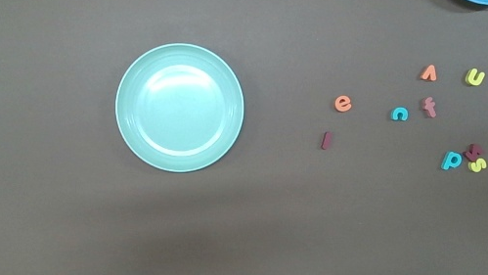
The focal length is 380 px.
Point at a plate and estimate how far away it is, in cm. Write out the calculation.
Position in the image: (179, 98)
Endpoints: (134, 62), (225, 153)
Span in the image = √((225 − 134)² + (153 − 62)²) = 129 px
Actual span ≈ 19.9 cm
Depth = focal length × actual span ÷ span in the image = 380 × 19.9 ÷ 129 = 58.6 cm
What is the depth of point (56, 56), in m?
0.60
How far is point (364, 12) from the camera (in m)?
0.60
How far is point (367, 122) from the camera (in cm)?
61.6
